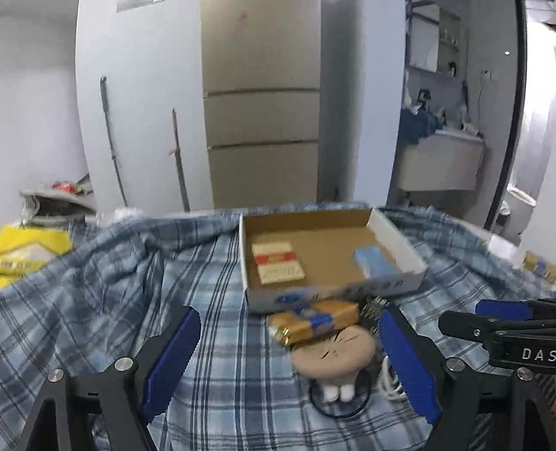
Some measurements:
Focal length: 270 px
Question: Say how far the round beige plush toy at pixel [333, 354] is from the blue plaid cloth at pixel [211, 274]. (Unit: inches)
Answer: ~8.7 in

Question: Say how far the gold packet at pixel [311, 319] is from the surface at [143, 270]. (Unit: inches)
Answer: ~9.3 in

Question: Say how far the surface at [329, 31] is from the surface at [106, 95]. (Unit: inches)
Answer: ~56.9 in

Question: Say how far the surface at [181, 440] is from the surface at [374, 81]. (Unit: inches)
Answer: ~57.8 in

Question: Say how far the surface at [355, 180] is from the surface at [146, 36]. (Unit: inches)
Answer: ~61.1 in

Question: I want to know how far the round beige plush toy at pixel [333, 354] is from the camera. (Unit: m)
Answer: ~0.210 m

